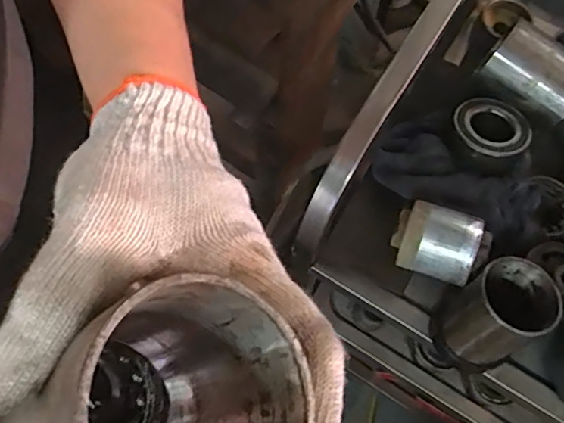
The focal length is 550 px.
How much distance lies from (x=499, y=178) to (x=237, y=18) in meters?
0.319

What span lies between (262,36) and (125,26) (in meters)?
0.315

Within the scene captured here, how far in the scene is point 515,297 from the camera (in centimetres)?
53.2

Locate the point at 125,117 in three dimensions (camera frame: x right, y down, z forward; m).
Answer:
(-0.062, -0.037, 0.211)

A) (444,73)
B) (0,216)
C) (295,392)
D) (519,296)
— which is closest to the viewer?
(295,392)

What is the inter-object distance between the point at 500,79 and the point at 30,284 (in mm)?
555

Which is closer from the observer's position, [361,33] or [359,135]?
[359,135]

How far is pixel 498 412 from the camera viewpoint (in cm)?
82.4

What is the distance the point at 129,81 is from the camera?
22.1cm

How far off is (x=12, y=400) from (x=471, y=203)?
0.490 meters

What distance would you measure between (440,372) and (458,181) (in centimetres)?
37.7

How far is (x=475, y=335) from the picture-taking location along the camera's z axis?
50.9cm

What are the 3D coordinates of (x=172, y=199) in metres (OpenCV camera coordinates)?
(-0.039, -0.004, 0.192)

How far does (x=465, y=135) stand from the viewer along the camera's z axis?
22.62 inches

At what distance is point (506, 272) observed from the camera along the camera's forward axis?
1.715 ft

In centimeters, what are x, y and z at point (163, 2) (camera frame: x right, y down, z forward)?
(-5.4, -9.5, 24.4)

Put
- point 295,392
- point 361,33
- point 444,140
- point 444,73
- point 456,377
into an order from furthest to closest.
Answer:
1. point 361,33
2. point 456,377
3. point 444,73
4. point 444,140
5. point 295,392

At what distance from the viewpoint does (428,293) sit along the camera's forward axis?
619mm

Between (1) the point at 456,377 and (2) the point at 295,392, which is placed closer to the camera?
(2) the point at 295,392

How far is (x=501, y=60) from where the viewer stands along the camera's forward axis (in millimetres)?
585

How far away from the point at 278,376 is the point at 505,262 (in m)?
0.390

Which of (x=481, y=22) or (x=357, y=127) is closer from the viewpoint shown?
(x=357, y=127)

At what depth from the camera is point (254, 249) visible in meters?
0.196
